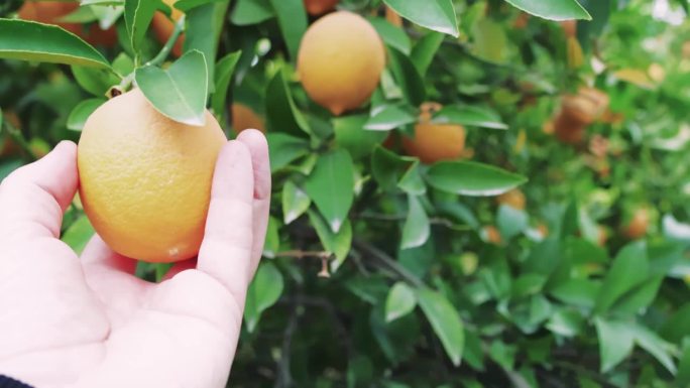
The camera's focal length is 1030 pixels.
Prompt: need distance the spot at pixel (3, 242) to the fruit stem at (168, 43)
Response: approx 13.2 centimeters

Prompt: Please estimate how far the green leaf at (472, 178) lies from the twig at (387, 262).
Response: 11.6 centimeters

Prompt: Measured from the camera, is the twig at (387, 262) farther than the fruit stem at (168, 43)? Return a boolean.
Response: True

